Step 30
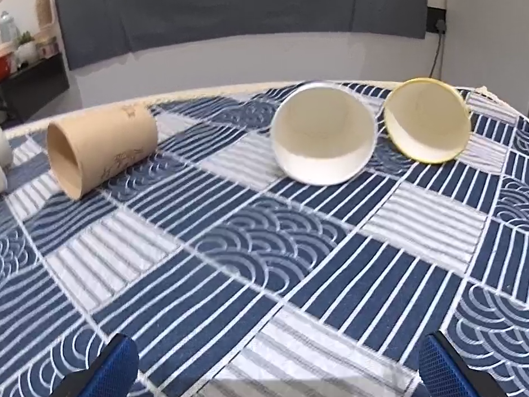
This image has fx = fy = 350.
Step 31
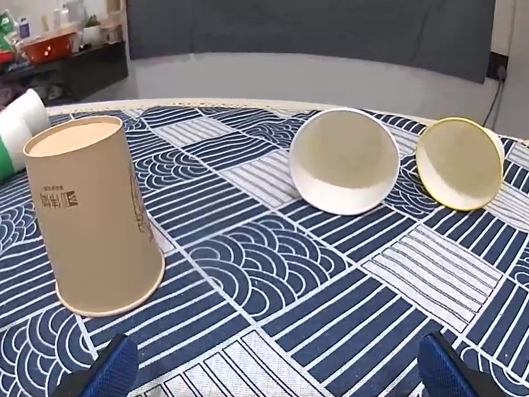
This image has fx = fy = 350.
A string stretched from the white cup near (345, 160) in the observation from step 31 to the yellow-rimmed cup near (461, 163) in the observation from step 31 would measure 10.1 centimetres.
